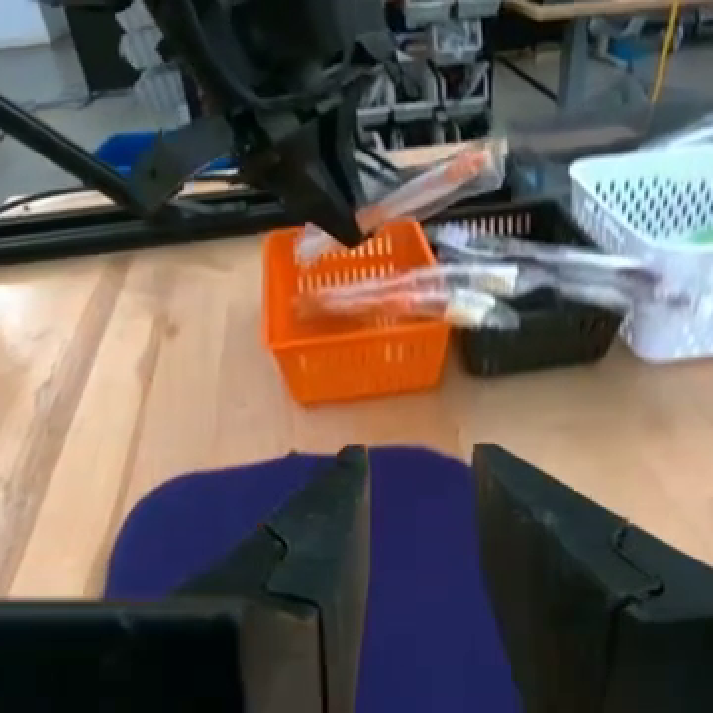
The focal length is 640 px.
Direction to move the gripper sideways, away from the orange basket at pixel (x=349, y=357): right.
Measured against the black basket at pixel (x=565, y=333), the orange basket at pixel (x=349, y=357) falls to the left in the image.
